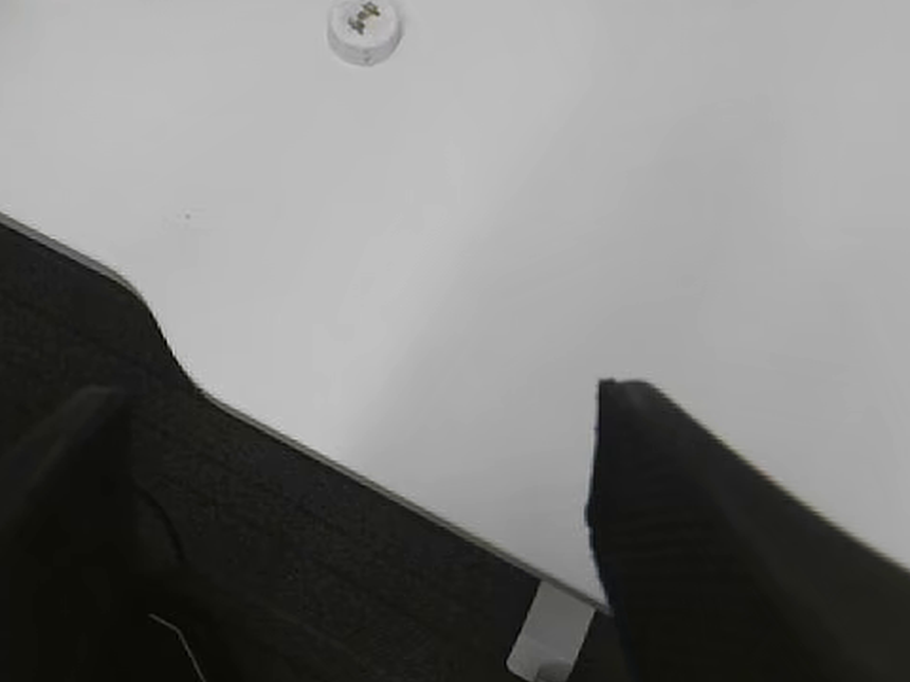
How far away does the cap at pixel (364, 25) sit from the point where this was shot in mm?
381 millimeters, roughly.

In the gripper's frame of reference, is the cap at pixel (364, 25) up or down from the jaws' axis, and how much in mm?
Nudge it 3 millimeters up.

